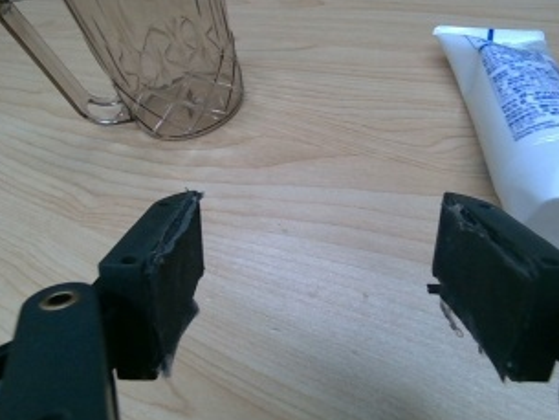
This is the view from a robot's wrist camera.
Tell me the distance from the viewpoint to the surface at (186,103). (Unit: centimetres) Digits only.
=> 21.5
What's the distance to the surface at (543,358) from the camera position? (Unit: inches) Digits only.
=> 2.7
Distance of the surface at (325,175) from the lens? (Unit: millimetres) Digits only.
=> 196
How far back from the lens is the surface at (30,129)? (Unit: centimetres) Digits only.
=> 26.7
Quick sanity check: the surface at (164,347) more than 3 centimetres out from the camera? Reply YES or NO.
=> YES
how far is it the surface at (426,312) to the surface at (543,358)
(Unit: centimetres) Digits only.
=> 7.7
